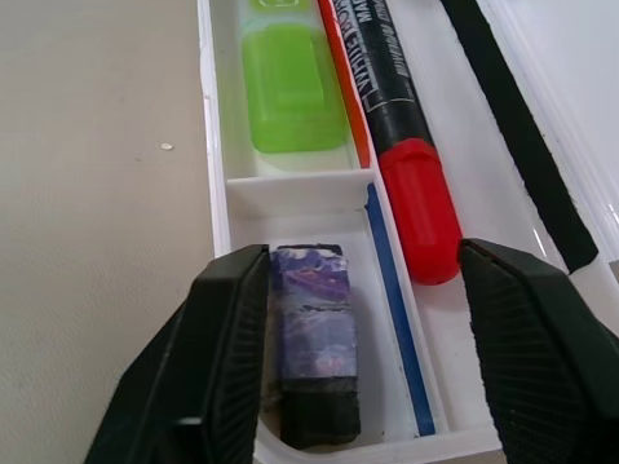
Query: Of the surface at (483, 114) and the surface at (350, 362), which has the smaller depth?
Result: surface at (350, 362)
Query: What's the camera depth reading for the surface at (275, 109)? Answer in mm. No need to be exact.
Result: 136
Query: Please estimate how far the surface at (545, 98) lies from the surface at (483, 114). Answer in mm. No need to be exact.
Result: 19
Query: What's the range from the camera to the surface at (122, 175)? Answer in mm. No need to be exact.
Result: 140
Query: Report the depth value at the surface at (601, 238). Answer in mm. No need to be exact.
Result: 123
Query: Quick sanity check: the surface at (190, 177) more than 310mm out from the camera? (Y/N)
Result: N
